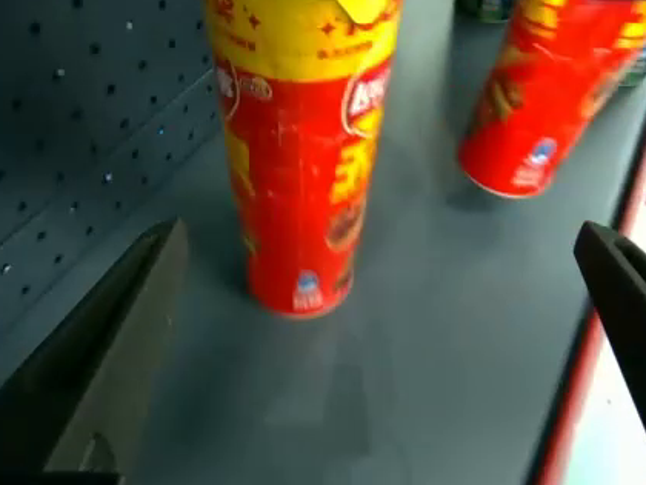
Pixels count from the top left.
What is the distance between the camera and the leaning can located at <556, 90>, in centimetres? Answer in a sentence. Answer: The leaning can located at <556, 90> lies at roughly 26.0 cm from the camera.
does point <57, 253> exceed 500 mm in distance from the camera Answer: no
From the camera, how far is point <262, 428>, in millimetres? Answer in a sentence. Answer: In this image, the depth of point <262, 428> is roughly 257 mm.
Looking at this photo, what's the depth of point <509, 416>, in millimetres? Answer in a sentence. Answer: In this image, the depth of point <509, 416> is roughly 259 mm.
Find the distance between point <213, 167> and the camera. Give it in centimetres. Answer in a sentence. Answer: Point <213, 167> has a depth from the camera of 36.2 cm.
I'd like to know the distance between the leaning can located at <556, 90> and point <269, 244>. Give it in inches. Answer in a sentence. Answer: The real-world distance between the leaning can located at <556, 90> and point <269, 244> is approximately 6.7 in.
